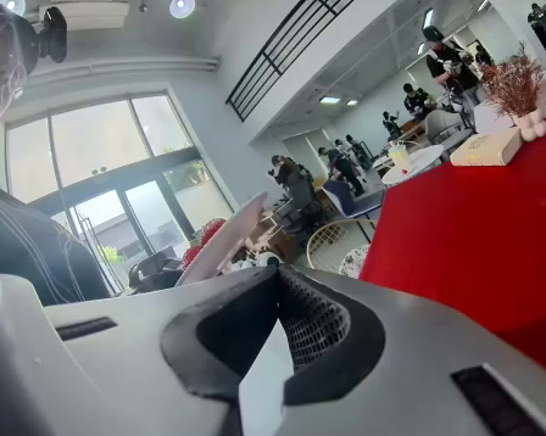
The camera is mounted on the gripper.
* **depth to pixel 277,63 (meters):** 2.7
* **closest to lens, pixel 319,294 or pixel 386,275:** pixel 319,294
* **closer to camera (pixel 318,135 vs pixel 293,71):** pixel 293,71
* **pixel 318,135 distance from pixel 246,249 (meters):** 4.1
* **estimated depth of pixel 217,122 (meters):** 3.5
